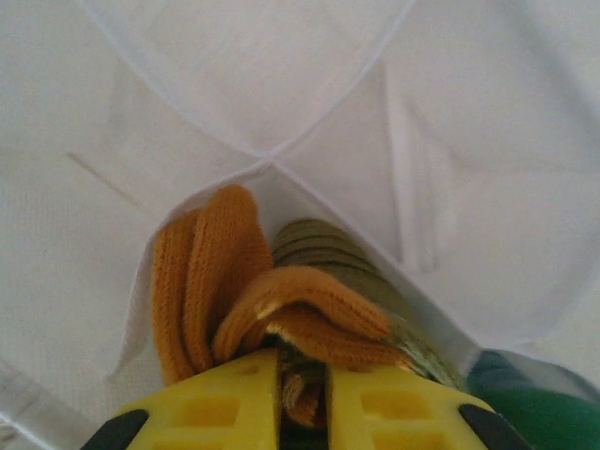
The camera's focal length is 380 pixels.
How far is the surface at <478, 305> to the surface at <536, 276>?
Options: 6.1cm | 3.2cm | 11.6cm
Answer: 3.2cm
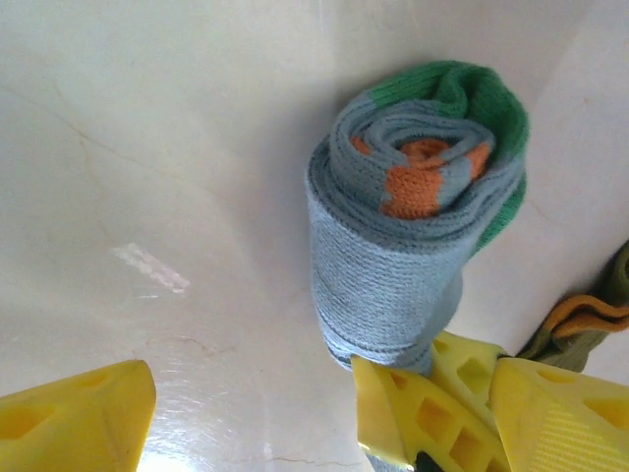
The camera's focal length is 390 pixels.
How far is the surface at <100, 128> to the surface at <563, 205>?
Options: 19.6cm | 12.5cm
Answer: 19.6cm
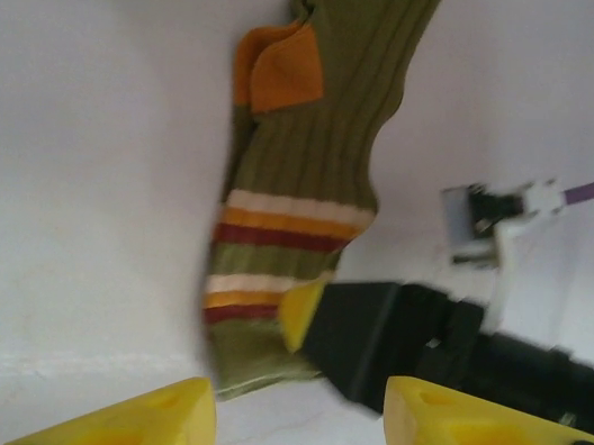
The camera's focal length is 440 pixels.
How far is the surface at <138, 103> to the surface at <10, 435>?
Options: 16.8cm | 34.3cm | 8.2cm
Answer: 16.8cm
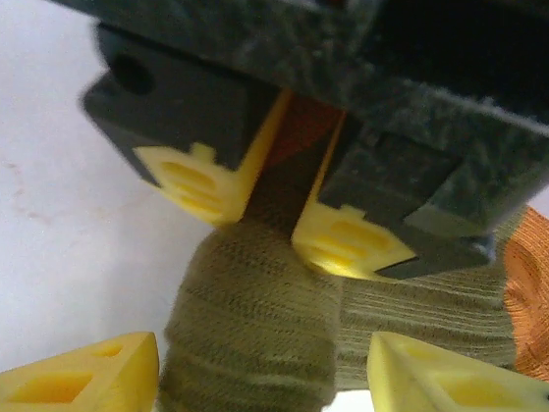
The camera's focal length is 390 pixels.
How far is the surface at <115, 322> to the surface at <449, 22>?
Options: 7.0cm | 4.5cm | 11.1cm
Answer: 11.1cm
